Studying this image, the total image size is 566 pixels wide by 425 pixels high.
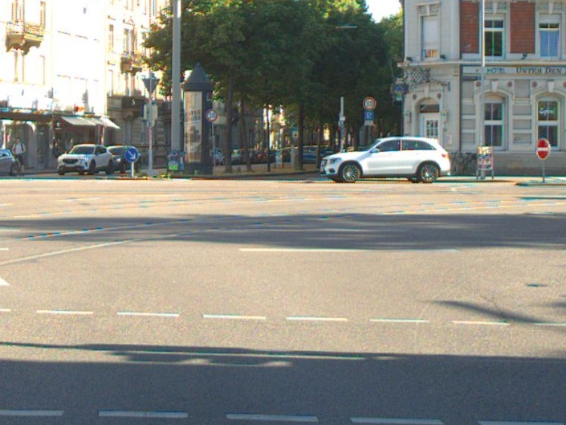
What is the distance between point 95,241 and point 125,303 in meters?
6.25

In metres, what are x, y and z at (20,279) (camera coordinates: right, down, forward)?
(-2.63, 0.64, 12.90)

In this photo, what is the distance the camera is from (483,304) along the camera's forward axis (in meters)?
12.0

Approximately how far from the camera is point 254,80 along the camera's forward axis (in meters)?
77.5

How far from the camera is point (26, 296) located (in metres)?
11.5

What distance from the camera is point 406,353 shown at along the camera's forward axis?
30.3 feet

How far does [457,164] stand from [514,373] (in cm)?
3894

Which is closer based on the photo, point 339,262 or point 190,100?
point 339,262

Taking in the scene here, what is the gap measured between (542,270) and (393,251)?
2.46 metres

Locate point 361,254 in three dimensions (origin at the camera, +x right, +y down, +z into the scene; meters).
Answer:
(0.98, 0.50, 16.39)

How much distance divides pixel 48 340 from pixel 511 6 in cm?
5156

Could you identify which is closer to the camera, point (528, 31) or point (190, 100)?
point (528, 31)

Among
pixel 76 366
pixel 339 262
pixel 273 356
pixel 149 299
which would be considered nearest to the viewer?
pixel 76 366

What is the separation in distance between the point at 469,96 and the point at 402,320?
159 ft

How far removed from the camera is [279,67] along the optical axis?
69.4 meters

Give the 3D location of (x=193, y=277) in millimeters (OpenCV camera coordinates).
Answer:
(-928, 640, 13374)

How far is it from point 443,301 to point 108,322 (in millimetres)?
3431

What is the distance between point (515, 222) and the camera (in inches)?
894

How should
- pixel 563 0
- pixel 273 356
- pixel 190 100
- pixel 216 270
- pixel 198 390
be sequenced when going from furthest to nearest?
pixel 190 100 → pixel 563 0 → pixel 216 270 → pixel 273 356 → pixel 198 390

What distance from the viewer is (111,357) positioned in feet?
28.4

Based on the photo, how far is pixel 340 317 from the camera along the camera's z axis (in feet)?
35.8

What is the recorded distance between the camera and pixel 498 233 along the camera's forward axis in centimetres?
2008

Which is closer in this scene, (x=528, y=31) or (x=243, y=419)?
(x=243, y=419)
